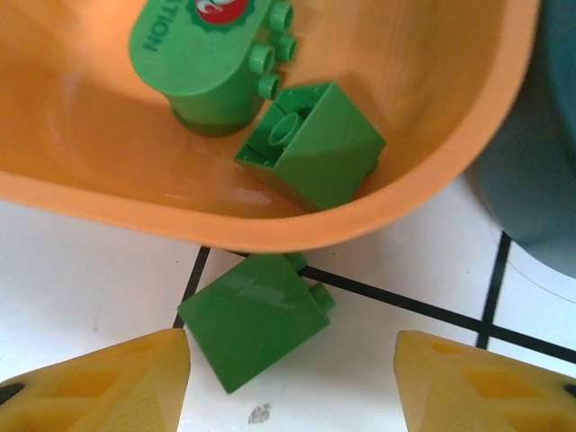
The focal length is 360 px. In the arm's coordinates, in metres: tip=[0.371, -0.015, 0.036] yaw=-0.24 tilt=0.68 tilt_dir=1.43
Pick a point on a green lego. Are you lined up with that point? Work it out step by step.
Green lego: pixel (256, 320)
Spot straight below the gripper: (295, 340)
Offset right in the picture ≈ -0.012 m
Offset up in the picture ≈ 0.006 m
Picture right, in the arm's axes = (cos(yaw), sin(yaw)) = (cos(-0.24), sin(-0.24)) = (0.971, -0.238)
Picture up, in the arm's axes = (-sin(yaw), cos(yaw)) = (0.238, 0.971)
Move = offset right × picture right + offset up × picture up = -0.012 × (0.971, -0.238) + 0.006 × (0.238, 0.971) = (-0.010, 0.009) m
Goal = tip + move = (0.371, -0.015) + (-0.010, 0.009) = (0.361, -0.006) m
Length of the move = √((-0.010)² + 0.009²) = 0.013 m
Lined up (within 0.02 m)? 0.013 < 0.02, so yes
